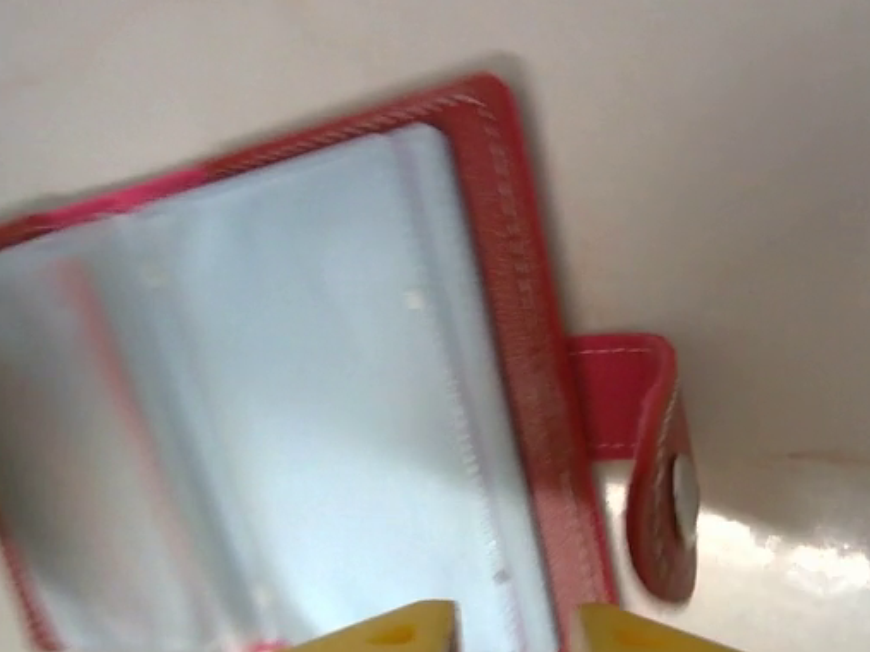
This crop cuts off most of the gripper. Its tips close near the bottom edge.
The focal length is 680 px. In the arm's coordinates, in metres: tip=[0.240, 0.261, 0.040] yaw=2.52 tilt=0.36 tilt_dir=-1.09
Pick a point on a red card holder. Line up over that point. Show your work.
Red card holder: at (591, 398)
Where the gripper would land: (567, 534)
Gap right in the picture ≈ 0.003 m
Gap up in the picture ≈ 0.025 m
Picture right, in the arm's axes = (cos(yaw), sin(yaw)) = (cos(2.52), sin(2.52)) = (-0.813, 0.582)
Picture up, in the arm's axes = (-sin(yaw), cos(yaw)) = (-0.582, -0.813)
Move = gap right × picture right + gap up × picture up = 0.003 × (-0.813, 0.582) + 0.025 × (-0.582, -0.813) = (-0.017, -0.019) m
New position = tip + move = (0.240, 0.261) + (-0.017, -0.019) = (0.223, 0.242) m
Length of the move = √((-0.017)² + (-0.019)²) = 0.025 m
Lined up already (within 0.02 m)? 0.025 ≥ 0.02, so no
